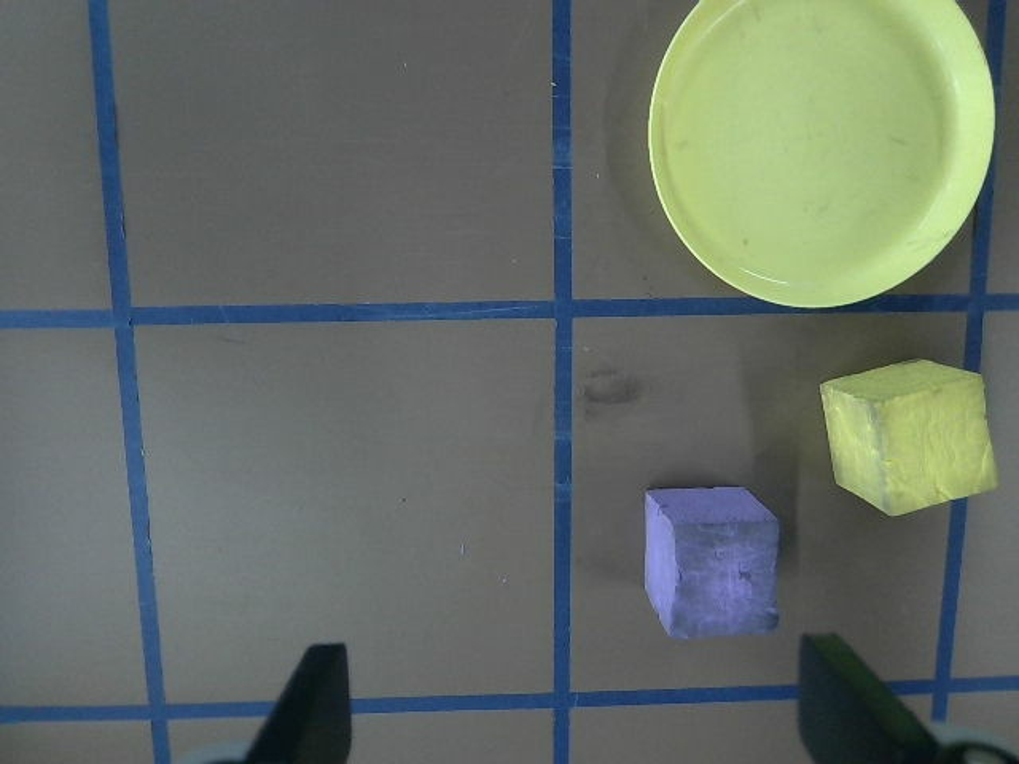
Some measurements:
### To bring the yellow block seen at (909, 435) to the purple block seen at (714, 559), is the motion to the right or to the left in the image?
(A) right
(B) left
B

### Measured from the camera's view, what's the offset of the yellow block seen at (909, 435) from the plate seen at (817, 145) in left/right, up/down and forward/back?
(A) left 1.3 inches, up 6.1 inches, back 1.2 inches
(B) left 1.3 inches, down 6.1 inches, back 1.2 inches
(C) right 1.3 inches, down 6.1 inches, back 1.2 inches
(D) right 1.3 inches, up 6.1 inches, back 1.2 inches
C

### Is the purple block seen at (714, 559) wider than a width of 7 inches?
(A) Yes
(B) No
B

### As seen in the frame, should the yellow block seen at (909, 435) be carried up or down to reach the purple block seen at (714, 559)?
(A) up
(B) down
B

